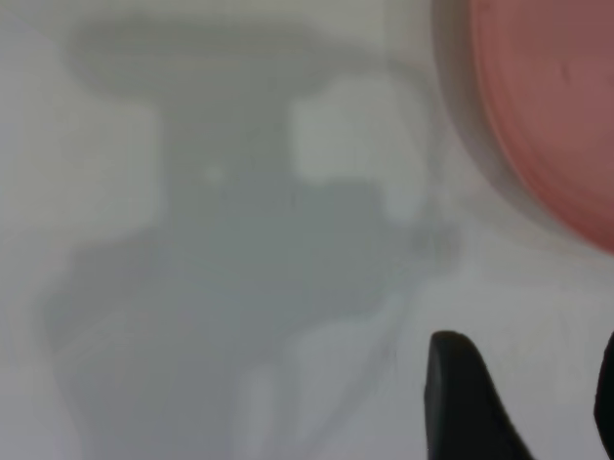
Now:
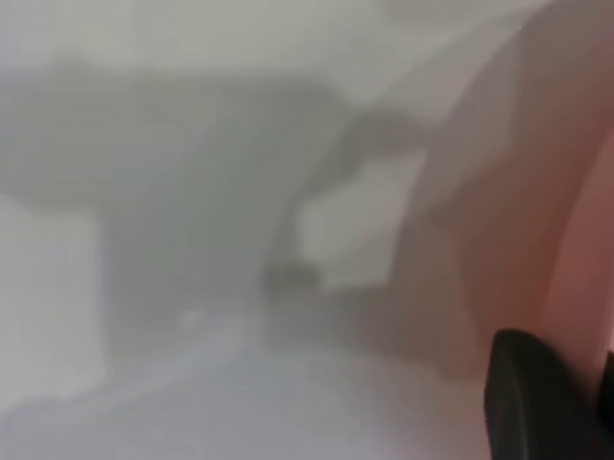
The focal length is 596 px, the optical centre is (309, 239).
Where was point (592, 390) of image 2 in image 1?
on the gripper
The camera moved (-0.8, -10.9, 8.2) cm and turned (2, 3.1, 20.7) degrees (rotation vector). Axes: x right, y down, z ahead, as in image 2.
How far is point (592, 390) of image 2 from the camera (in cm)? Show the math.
In image 1: it moves with the camera, so can't triangulate
Depth by eye ≈ 10.2 cm
